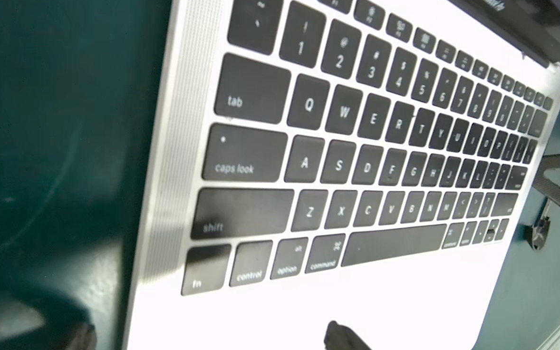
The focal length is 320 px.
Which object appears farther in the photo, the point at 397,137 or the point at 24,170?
the point at 397,137

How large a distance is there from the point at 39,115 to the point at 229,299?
0.286 ft

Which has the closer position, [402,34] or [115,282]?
[115,282]

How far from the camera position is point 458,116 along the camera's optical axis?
190 millimetres

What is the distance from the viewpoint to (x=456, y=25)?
163mm

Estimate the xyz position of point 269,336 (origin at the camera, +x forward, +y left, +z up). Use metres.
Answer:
(0.143, 0.006, -0.066)

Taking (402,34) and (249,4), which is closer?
(249,4)

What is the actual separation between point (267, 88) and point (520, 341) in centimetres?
52.4

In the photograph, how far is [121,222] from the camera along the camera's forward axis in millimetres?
87

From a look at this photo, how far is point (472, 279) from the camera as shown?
28.6 cm

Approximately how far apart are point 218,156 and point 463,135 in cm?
15.6

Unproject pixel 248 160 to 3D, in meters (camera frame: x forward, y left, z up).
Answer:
(0.106, 0.011, 0.005)

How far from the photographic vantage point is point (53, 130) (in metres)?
0.07

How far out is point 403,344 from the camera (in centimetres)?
24.1

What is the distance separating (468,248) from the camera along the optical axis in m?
0.26

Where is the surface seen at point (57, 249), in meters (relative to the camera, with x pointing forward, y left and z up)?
(0.077, 0.060, -0.019)

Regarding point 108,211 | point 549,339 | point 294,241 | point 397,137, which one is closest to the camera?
point 108,211

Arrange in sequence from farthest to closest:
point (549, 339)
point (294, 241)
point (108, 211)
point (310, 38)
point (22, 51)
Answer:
point (549, 339)
point (294, 241)
point (310, 38)
point (108, 211)
point (22, 51)

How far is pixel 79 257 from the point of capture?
81 millimetres

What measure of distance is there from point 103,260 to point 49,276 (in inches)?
0.57

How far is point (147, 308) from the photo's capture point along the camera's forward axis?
9.8cm

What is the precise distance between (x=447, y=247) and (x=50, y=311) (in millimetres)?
228

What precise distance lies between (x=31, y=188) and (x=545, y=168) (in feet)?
1.20
